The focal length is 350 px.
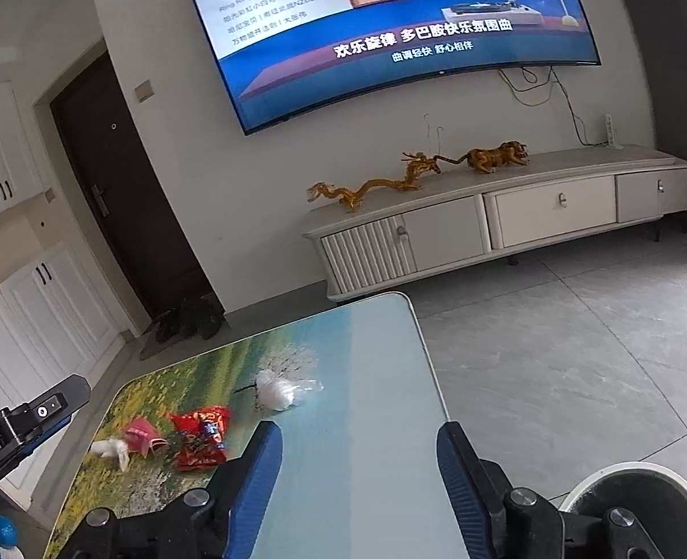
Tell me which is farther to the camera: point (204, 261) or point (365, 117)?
point (204, 261)

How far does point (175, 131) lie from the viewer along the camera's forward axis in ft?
4.31

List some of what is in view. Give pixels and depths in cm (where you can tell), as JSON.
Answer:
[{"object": "table", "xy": [365, 515], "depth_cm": 23.1}, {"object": "tissue", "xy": [111, 450], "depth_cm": 37.8}, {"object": "round white-rimmed bin", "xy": [646, 520]}]

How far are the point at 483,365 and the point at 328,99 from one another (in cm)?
105.8

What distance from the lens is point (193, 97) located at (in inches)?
48.99

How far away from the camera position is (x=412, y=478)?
0.25 m

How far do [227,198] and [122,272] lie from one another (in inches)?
54.70

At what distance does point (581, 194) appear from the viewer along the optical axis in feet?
3.62

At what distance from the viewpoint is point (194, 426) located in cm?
33.5

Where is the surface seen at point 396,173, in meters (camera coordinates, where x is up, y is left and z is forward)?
(0.433, -0.208, 1.371)

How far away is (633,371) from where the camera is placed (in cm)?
69.3

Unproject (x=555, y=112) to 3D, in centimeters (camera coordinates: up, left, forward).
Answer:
(78.6, -90.2, 122.8)

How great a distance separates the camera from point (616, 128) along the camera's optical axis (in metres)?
1.21

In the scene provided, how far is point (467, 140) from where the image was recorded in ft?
4.29

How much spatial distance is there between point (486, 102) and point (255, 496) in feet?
5.04

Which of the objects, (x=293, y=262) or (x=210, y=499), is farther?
(x=293, y=262)

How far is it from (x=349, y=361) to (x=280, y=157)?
1.15m
